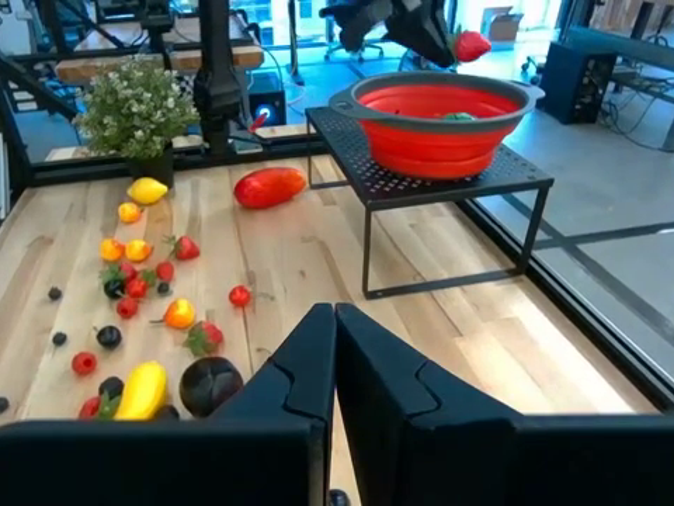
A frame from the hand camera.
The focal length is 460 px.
lens-to-point at (646,323) distance - 1743 mm
camera depth of the point at (374,287) - 573 mm
Euclidean distance the point at (374,287) to the point at (163,205) - 390 mm
camera range to the point at (541,34) - 4863 mm
range to the point at (475,241) - 664 mm
the point at (163,205) distance to camera - 736 mm
